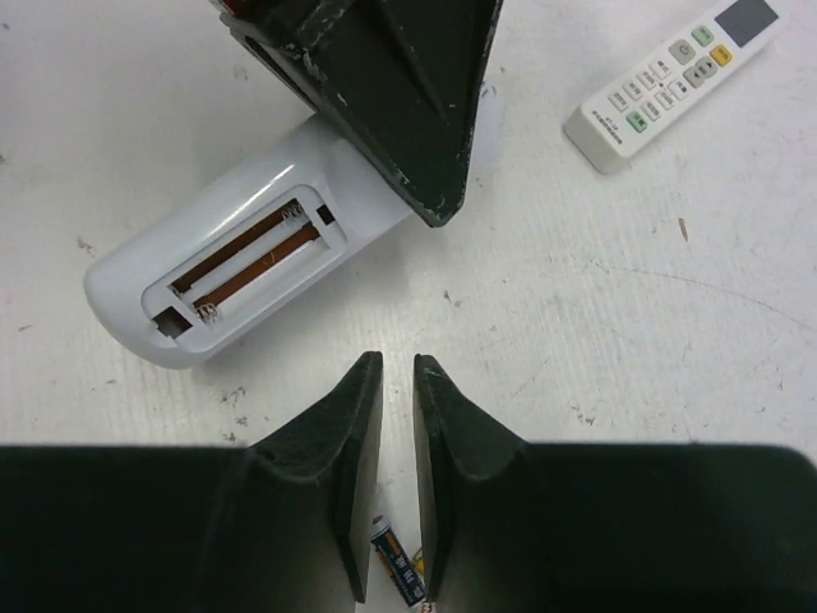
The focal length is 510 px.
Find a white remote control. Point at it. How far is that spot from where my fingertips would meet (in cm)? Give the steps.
Where the fingertips would meet: pixel (395, 368), depth ~ 14.9 cm
White remote control: pixel (640, 105), depth ~ 24.4 cm
Forward = object depth - fingertip depth = 24.4 - 14.9 = 9.5 cm
Right of the fingertips ~ 11.8 cm
Down from the fingertips ~ -11.6 cm
Total distance = sqrt(forward**2 + right**2 + down**2) = sqrt(9.5**2 + 11.8**2 + (-11.6)**2) = 19.1 cm
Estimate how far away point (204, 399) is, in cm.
20.0
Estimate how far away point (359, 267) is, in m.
0.223
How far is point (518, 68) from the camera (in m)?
0.260
